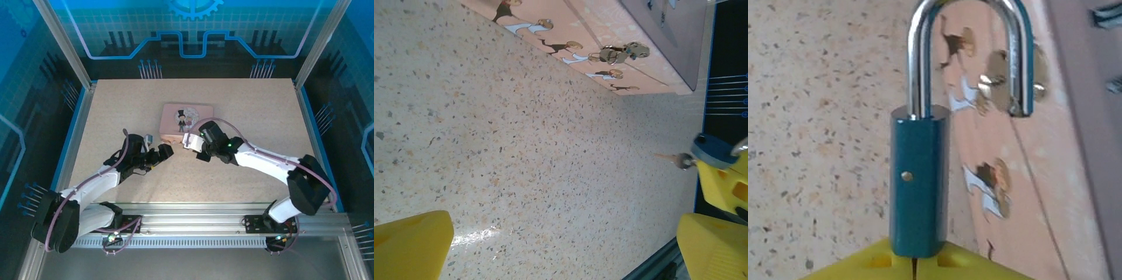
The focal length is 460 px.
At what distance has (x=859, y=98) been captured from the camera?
20.6cm

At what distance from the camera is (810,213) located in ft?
0.64

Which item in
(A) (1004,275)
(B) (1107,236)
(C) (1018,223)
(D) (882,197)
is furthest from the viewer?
(D) (882,197)

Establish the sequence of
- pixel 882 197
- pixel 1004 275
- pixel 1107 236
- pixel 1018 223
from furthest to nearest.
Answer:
pixel 882 197 > pixel 1018 223 > pixel 1107 236 > pixel 1004 275

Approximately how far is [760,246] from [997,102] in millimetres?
111

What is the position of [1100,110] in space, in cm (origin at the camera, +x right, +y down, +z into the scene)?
(5.3, -1.0, 15.0)

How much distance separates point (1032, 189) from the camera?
0.565 feet

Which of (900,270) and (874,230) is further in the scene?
(874,230)

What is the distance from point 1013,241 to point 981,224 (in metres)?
0.03

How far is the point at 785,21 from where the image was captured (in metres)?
0.20

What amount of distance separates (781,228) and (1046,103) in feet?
0.38

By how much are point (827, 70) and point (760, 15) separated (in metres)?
0.04

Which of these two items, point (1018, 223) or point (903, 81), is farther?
point (903, 81)

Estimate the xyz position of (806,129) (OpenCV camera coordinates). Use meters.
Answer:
(-0.055, -0.004, 0.196)

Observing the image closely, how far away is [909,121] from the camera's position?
7.9cm

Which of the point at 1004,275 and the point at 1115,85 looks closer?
the point at 1004,275

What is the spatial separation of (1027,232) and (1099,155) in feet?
0.15

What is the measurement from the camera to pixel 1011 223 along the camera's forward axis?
0.19 meters

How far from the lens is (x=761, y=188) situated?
0.19 m

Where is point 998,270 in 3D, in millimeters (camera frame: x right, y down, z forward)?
(10, 21, 79)

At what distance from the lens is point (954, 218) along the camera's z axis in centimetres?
22.0

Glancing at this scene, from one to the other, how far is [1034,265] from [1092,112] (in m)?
0.07

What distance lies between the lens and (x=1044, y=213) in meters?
0.17
